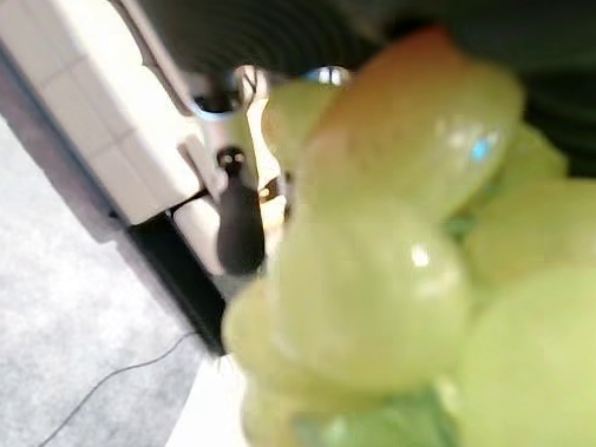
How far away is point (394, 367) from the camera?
72 millimetres

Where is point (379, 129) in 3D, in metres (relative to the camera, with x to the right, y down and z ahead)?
(0.016, -0.019, 0.074)

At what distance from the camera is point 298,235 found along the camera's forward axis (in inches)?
2.50

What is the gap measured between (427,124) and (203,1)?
50 millimetres

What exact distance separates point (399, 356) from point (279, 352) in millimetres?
25

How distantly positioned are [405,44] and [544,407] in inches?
2.46

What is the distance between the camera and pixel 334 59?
0.251 feet

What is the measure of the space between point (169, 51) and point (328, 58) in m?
0.040

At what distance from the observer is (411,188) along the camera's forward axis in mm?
77

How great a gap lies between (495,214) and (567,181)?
0.019 metres

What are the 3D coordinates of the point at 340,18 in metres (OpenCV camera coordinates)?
(0.009, -0.040, 0.076)

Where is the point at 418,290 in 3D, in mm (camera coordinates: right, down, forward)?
(24, 13, 71)

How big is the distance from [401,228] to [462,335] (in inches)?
1.00

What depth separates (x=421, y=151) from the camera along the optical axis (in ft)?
0.249

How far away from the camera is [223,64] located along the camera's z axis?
87mm

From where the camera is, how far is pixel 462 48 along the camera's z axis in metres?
0.063

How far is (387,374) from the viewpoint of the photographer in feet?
0.236

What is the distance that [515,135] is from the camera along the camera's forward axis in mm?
80
